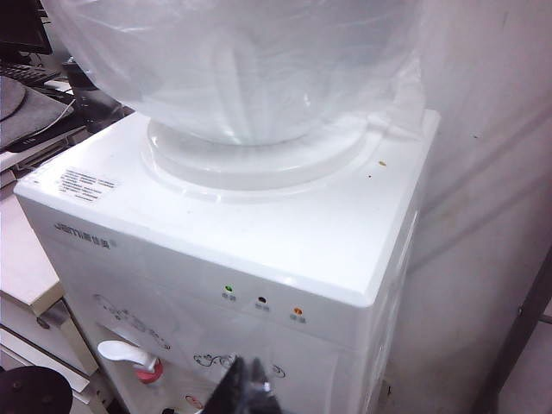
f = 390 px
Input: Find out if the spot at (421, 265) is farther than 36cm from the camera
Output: yep
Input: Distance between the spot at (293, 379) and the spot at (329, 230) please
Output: ~11.2cm
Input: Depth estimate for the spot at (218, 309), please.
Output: ~26.9cm
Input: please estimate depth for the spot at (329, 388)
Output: ~27.0cm
